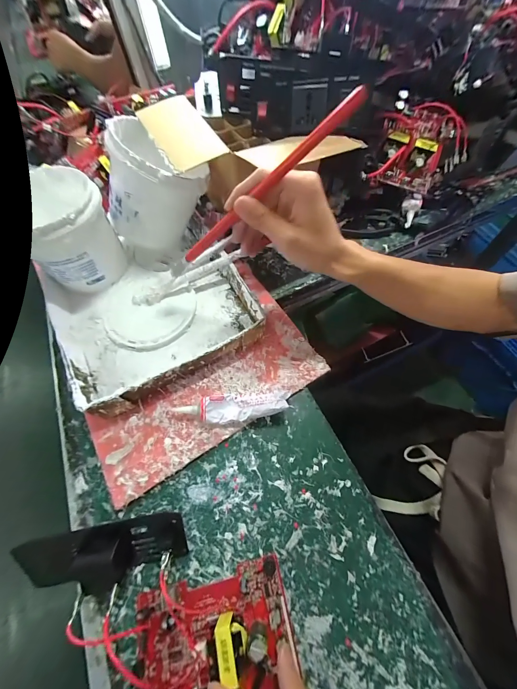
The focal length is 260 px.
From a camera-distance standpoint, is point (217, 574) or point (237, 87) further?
point (237, 87)

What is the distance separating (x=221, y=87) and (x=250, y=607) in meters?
0.564

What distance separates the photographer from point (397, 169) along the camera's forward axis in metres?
0.436

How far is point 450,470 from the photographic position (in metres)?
0.359

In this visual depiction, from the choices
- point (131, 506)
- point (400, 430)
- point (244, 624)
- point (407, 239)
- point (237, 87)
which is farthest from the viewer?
point (400, 430)

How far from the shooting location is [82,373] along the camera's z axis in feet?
1.045

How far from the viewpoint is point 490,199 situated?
46.1 cm

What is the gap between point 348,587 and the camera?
0.238 metres

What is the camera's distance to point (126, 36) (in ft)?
1.610

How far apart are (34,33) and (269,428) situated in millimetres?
1461

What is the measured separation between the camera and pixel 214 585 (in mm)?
241

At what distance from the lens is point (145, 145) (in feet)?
1.257

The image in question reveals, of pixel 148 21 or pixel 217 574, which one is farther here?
pixel 148 21

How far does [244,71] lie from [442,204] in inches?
14.38

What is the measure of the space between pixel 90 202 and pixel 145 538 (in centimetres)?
37.0

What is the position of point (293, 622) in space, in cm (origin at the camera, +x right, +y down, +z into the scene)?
(3.0, 23.8, 22.7)

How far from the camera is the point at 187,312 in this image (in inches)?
14.31

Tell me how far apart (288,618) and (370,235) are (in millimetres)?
490

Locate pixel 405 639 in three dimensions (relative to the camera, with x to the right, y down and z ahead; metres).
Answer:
(0.123, 0.246, 0.221)

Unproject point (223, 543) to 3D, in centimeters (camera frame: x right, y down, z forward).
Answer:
(-3.4, 19.2, 25.6)

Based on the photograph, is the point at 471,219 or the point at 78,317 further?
the point at 471,219

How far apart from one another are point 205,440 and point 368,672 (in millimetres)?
230

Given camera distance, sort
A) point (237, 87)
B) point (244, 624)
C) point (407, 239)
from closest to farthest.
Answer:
1. point (244, 624)
2. point (237, 87)
3. point (407, 239)
